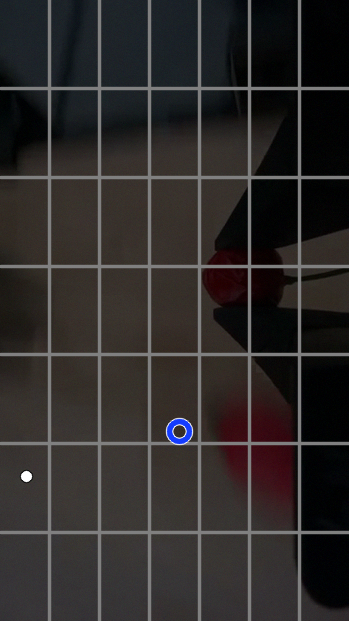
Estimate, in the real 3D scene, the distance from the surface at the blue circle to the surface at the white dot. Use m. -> ~0.141 metres.
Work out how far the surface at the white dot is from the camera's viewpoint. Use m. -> ~0.249 metres.
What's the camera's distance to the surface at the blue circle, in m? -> ~0.204 metres.
